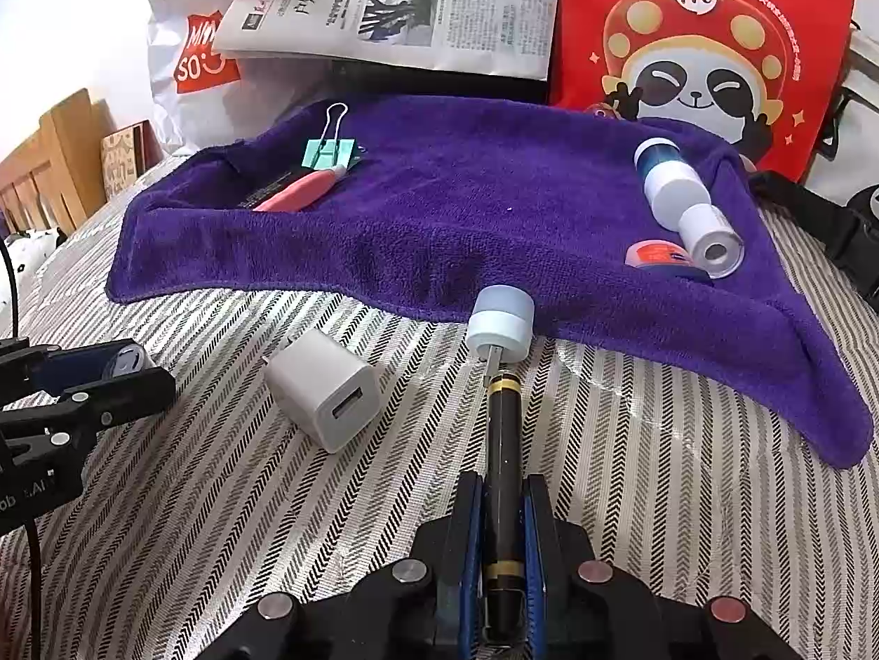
> Edge to edge, how wide is the light-blue capped plug? In millimetres, please. Leave out the unit.
22
> If I'm looking through this camera, how far away is the white charger cube? In millimetres, please. Leave out the unit.
120
> Need depth of the purple towel from the camera. In millimetres, please. Leave out the unit.
225
> What's the distance between the white charger cube @ [323, 390] and the purple towel @ [492, 210]? In millimetres, please. Leave out the unit.
150
